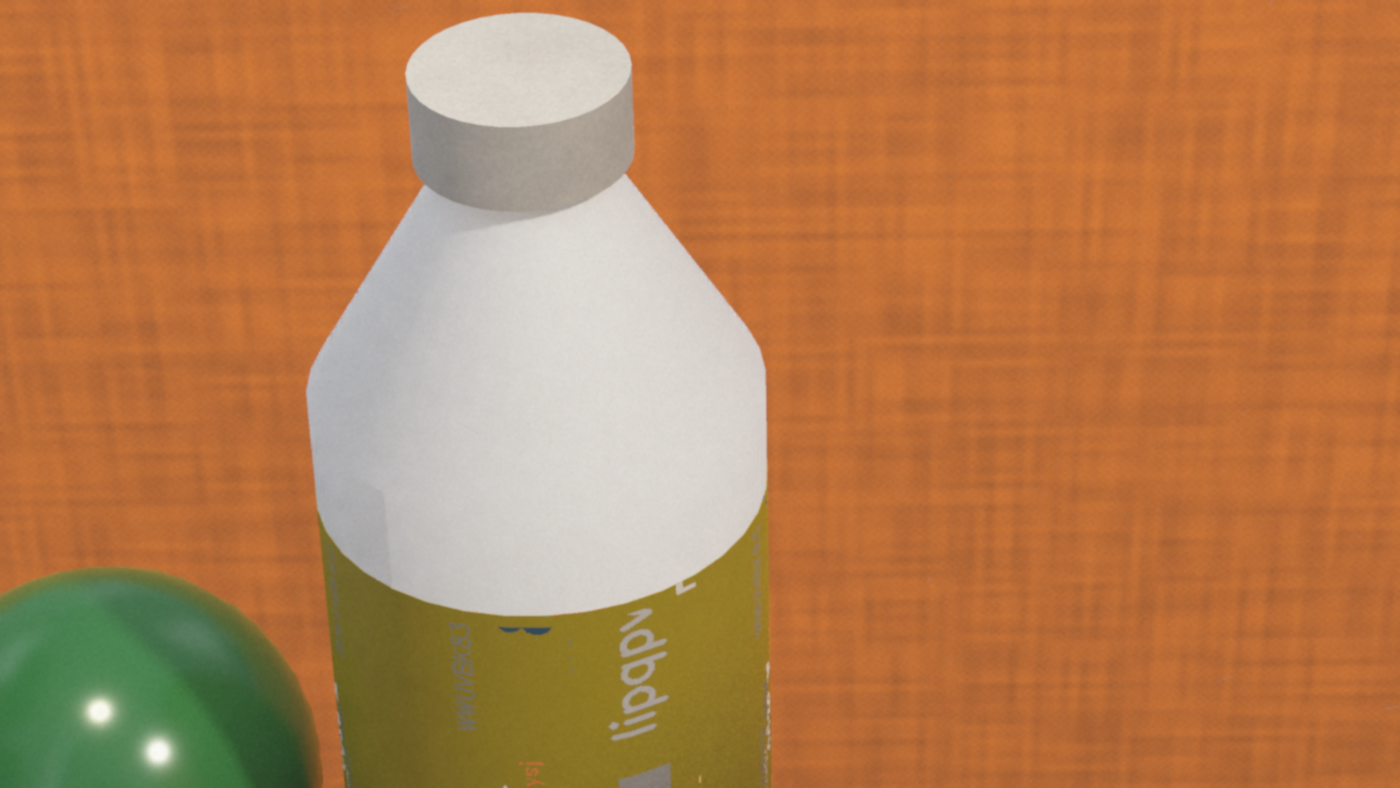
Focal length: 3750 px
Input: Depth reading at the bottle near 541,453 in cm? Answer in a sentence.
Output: Measured from the camera, the bottle near 541,453 is 50.0cm away.
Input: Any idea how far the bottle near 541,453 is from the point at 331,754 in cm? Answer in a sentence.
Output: The point at 331,754 lies at a distance from the bottle near 541,453 of about 49.6cm.
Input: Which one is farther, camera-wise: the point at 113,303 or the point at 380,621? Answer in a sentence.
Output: Comparing how far the point at 113,303 and the point at 380,621 are from the camera, the farther is the point at 113,303.
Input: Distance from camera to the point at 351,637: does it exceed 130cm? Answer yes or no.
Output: no
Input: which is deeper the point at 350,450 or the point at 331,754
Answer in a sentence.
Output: Comparing the point at 331,754 and the point at 350,450, the more distant object is the point at 331,754.
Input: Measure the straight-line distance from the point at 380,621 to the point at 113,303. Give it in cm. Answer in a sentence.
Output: The point at 380,621 and the point at 113,303 are 39.5cm apart.
